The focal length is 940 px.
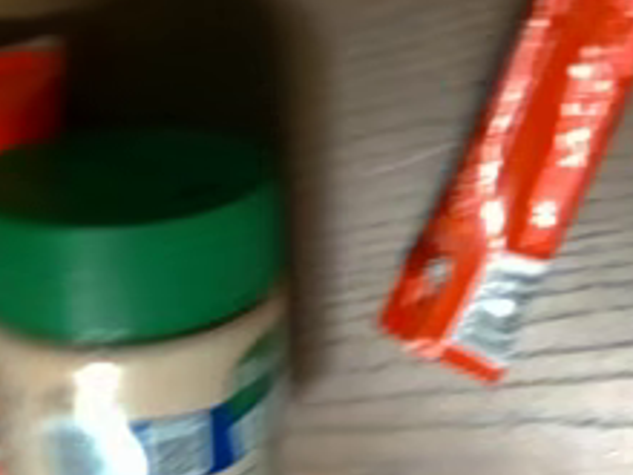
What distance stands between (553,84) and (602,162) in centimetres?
3.0

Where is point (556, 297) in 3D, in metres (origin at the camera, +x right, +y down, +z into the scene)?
(0.057, 0.014, 0.218)

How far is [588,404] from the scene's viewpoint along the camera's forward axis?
0.23m

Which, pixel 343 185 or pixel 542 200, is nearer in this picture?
pixel 542 200

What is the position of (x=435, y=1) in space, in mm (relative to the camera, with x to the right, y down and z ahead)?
(26, -51, 199)

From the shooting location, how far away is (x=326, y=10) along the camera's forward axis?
206 mm

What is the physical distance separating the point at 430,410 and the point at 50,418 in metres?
0.10

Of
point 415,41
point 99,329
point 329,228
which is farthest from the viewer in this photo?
point 329,228

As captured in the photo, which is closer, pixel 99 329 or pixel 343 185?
pixel 99 329

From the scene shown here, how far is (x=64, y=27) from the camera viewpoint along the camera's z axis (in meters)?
0.23

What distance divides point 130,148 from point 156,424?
6.3 centimetres

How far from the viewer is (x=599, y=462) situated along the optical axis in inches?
9.16

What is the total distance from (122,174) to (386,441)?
10.3cm

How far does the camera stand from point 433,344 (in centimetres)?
22.3

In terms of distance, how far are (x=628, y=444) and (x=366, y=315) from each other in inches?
2.84

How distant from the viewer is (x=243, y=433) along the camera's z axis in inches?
7.76

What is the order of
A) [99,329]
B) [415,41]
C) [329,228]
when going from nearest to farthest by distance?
[99,329] < [415,41] < [329,228]

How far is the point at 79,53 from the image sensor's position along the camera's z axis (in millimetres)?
226

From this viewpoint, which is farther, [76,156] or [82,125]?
[82,125]

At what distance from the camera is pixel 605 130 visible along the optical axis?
0.614 feet

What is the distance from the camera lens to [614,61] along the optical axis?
0.18 metres

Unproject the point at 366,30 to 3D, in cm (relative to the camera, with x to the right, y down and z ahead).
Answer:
(1.1, -4.6, 20.6)

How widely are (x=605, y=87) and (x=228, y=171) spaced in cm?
7.8
